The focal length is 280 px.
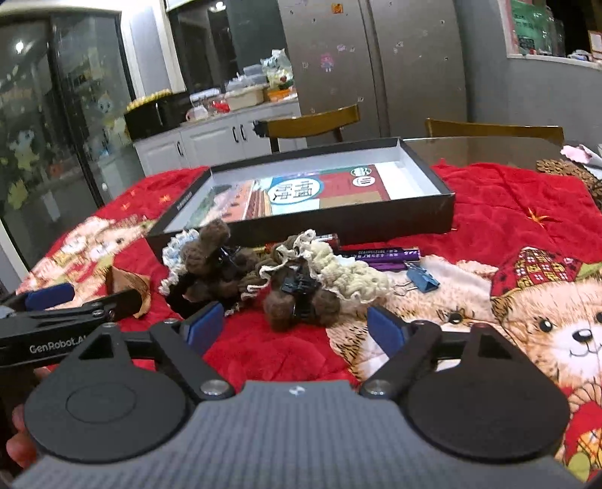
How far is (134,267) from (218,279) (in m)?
0.177

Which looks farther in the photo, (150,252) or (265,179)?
(265,179)

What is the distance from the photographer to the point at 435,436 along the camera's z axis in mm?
37

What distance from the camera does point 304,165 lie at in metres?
0.438

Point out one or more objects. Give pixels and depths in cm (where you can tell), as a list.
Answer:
- shallow black box (312, 224)
- blue binder clip (423, 278): 19.5 cm
- brown knitted clip (301, 305): 19.4 cm

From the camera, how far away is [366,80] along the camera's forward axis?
1.236m

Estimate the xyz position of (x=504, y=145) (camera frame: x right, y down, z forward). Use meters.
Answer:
(0.464, -0.209, 0.478)

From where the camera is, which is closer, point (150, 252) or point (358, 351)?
point (358, 351)

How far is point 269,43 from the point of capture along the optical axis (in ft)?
5.916

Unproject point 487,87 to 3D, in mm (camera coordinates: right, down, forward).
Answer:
(969, -771, 1031)

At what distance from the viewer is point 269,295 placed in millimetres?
192

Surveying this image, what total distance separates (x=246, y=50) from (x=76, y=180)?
1636mm

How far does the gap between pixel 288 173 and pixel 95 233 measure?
1.292 feet

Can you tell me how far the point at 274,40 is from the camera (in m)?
1.786

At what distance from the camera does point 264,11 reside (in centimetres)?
166.3

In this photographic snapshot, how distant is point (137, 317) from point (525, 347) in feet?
1.045

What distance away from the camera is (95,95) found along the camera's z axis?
1.549 metres

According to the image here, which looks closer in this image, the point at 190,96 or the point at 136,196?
the point at 136,196
